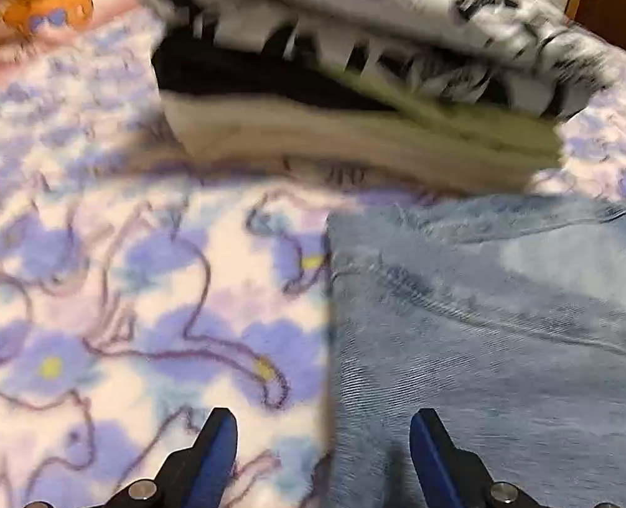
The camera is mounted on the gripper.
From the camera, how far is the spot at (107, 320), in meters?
0.167
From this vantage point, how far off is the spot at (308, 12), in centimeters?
17.3
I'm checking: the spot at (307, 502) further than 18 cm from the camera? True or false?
false
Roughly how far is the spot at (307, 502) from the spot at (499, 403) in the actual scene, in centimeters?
8.6
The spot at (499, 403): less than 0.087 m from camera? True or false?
false
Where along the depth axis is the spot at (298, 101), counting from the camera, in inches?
8.5
